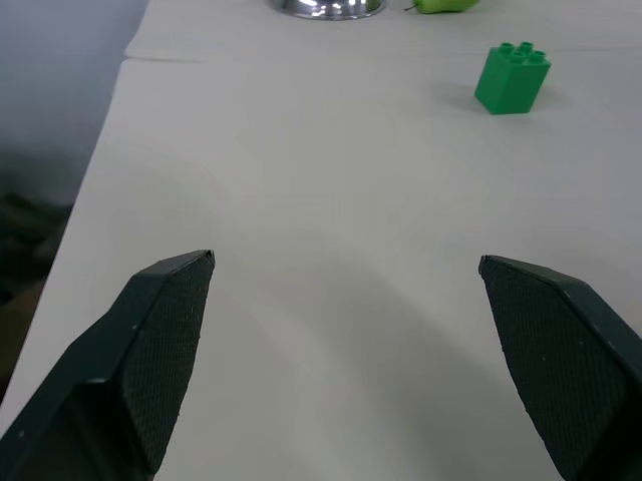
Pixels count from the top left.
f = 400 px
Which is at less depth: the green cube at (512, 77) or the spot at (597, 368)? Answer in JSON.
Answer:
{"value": "spot at (597, 368)"}
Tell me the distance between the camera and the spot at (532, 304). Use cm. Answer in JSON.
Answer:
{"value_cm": 7.9}
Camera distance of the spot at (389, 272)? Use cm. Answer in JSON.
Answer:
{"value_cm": 16.6}
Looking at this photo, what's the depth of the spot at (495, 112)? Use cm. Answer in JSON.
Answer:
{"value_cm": 27.1}
